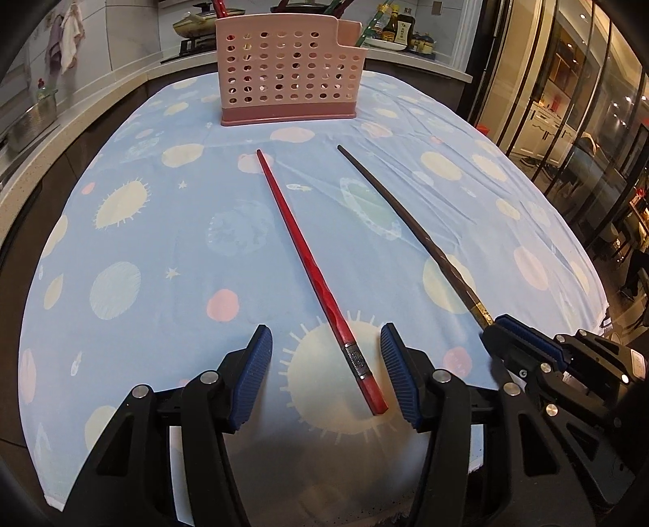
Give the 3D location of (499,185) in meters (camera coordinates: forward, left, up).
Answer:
(0.250, -0.223, 0.099)

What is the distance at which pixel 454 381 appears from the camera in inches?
2.78

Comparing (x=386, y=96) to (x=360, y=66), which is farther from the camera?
(x=386, y=96)

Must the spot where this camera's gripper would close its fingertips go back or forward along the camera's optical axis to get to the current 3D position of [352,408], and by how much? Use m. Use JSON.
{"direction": "back", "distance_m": 0.026}

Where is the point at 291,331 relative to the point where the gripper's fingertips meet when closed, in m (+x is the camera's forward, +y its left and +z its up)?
(-0.005, 0.017, -0.001)

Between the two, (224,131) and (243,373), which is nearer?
(243,373)

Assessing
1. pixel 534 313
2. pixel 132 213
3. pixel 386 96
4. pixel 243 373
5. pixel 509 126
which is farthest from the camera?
pixel 509 126

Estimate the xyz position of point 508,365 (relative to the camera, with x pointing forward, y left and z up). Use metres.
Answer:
(0.104, -0.104, -0.058)

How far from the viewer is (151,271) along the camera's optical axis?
136 millimetres

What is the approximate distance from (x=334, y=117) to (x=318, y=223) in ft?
0.656

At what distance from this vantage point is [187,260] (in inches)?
5.68

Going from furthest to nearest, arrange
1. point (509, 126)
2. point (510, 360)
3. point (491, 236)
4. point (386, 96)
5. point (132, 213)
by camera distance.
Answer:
point (509, 126) > point (386, 96) > point (491, 236) > point (132, 213) > point (510, 360)

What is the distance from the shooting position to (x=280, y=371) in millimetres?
113

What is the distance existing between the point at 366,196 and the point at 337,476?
19.2cm

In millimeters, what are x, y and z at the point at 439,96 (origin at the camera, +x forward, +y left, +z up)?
(842, -507, 743)

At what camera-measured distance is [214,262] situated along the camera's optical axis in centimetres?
14.6

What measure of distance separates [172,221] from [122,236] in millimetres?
49

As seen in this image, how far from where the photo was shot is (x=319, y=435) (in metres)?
0.096

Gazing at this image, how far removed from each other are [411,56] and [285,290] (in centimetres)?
104.2

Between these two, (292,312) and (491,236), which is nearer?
(292,312)

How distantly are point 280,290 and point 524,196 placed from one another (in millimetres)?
331

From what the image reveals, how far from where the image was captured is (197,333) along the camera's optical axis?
4.67 inches

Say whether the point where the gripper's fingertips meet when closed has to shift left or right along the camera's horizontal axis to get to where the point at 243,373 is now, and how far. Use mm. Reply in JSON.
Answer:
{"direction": "left", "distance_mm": 29}

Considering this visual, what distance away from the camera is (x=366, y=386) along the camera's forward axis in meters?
0.110

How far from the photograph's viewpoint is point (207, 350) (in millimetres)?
114

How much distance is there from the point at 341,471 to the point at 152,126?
1.460 ft

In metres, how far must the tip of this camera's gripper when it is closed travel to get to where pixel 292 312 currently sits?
0.019
